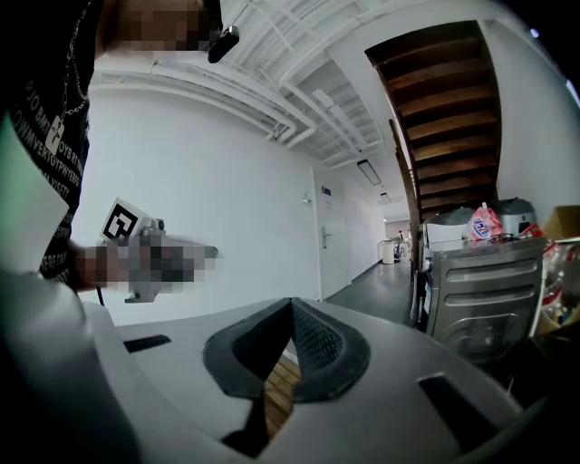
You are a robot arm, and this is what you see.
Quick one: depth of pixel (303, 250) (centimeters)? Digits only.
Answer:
173
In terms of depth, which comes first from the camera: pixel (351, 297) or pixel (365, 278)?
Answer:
pixel (351, 297)
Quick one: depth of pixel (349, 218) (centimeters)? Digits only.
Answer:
285
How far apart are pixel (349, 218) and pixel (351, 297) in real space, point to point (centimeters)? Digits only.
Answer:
164
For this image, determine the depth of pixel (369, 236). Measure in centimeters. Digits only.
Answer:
378
